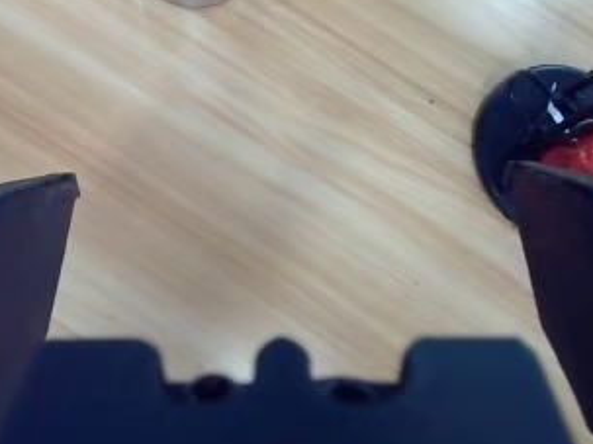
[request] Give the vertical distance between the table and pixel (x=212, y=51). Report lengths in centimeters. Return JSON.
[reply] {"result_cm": 0.0}
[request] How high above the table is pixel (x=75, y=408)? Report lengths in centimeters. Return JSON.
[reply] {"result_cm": 25.3}
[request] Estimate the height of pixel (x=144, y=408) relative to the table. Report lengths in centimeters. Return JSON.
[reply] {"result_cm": 25.4}
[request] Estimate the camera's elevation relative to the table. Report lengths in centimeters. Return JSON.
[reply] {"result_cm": 31.2}
